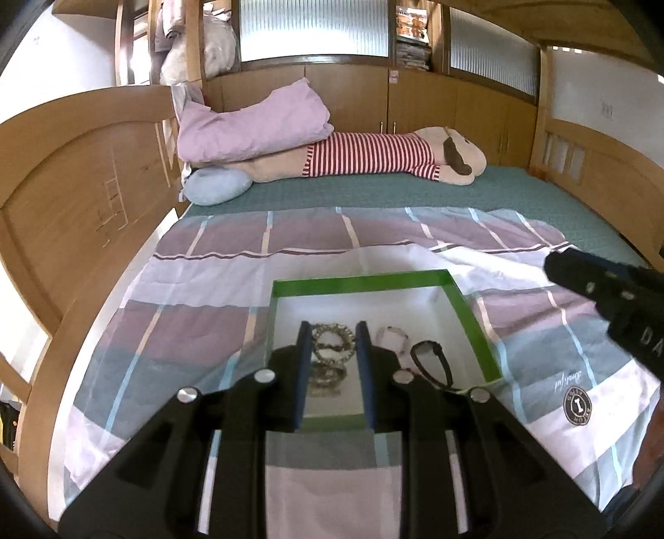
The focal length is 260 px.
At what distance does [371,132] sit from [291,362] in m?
1.227

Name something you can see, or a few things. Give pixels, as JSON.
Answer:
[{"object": "silvery beaded ring bracelet", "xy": [332, 344]}]

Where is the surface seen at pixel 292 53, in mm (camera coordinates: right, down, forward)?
(-185, -986, 882)

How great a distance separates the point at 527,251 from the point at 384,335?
494 mm

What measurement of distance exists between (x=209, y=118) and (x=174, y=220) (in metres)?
0.390

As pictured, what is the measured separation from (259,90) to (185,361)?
1.098m

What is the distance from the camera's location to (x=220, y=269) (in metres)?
0.508

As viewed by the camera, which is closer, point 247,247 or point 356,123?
point 247,247

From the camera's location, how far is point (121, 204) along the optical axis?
0.452 meters

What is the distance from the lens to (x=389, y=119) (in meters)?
1.064

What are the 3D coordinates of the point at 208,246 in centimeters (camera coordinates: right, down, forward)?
(-30.6, -4.2, 57.9)

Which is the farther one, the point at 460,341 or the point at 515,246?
the point at 515,246

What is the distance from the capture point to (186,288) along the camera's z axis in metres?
0.460

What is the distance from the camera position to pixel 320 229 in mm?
626

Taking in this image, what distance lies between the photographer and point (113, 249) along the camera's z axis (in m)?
0.426

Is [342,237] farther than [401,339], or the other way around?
[342,237]

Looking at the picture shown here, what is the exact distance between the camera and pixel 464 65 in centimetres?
92.1

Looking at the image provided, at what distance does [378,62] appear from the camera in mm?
944
